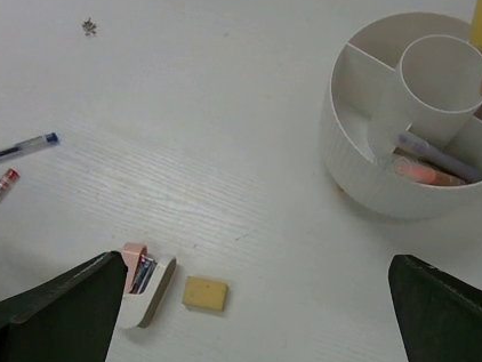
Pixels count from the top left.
Suppose the tan eraser stays put and the gripper edges right from the camera's view. Does the gap between them shrink? -> No
To drag the round white divided dish at (366, 64) away from the centre of the photo, which way should it be pulled, right or left? -> Right
